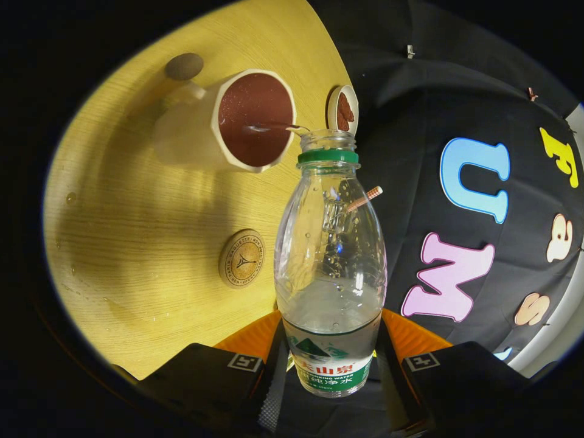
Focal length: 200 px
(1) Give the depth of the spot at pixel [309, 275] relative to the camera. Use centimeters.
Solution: 9.1 centimeters
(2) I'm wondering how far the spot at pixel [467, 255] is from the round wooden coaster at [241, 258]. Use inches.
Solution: 25.3 inches
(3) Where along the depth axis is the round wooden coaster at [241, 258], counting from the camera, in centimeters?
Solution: 30.6 centimeters
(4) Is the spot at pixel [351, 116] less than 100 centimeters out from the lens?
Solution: yes
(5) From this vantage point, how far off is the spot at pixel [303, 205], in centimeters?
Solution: 9.6 centimeters
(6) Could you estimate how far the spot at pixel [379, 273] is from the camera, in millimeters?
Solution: 91 millimeters
